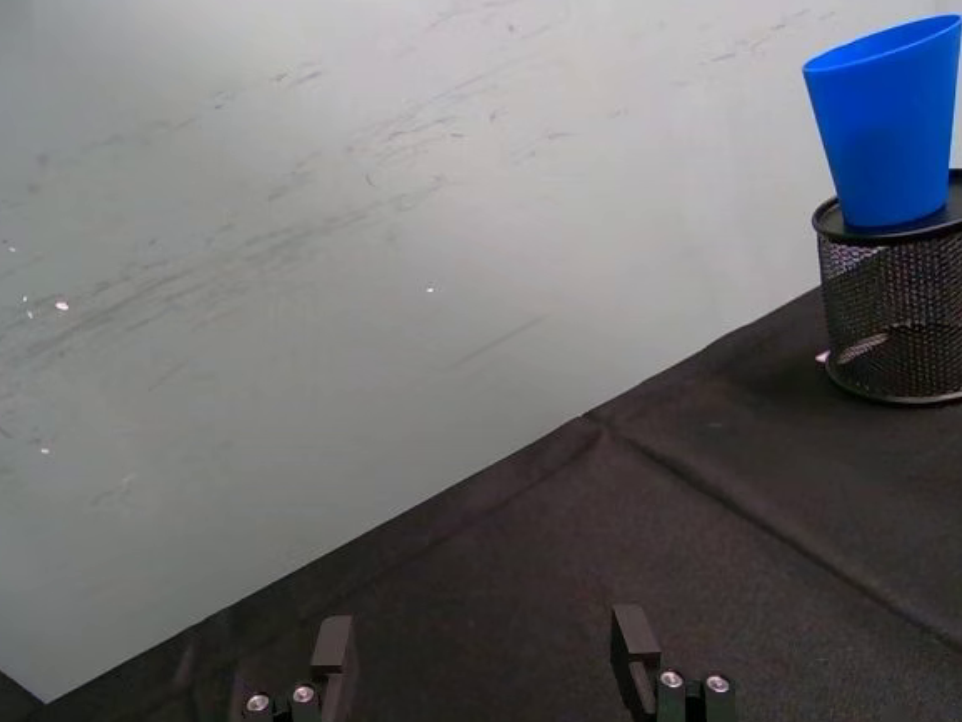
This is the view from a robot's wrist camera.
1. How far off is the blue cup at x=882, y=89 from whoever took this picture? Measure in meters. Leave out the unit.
0.287
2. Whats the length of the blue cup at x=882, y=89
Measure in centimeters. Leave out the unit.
9.2
